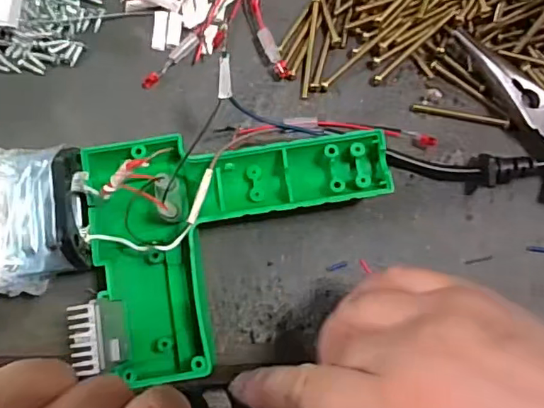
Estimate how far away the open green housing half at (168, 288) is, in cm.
26.5
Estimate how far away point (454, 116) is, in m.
0.290
